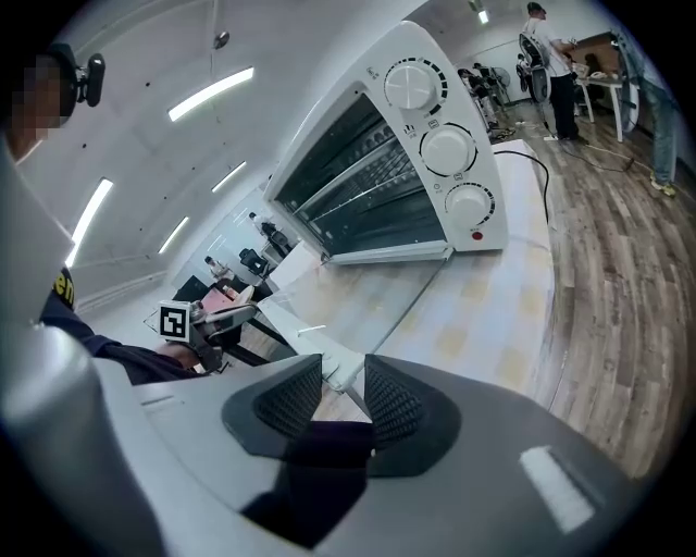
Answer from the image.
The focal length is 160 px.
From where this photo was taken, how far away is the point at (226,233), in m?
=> It's 4.5m away.
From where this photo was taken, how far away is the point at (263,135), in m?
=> It's 3.7m away.
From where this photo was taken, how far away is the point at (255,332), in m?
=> It's 2.7m away.
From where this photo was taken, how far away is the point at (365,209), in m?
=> It's 0.5m away.
